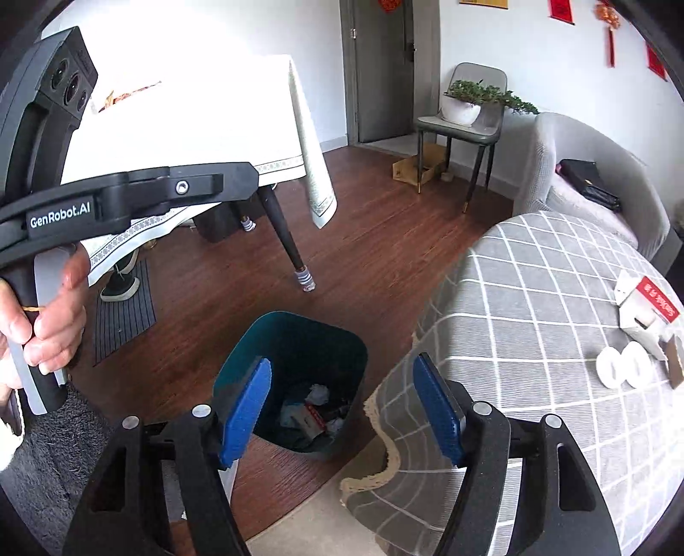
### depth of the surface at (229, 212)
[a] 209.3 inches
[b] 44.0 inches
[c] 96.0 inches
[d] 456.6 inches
b

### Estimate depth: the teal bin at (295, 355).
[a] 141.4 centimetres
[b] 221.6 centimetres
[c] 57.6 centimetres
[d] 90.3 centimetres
c

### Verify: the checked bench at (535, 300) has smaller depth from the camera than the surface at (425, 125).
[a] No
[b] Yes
b

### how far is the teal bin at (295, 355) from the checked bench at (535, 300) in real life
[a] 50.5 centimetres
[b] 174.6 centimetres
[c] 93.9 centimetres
a

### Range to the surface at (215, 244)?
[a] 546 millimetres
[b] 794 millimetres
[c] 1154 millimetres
c

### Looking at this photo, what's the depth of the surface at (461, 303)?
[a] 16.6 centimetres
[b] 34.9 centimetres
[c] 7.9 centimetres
a

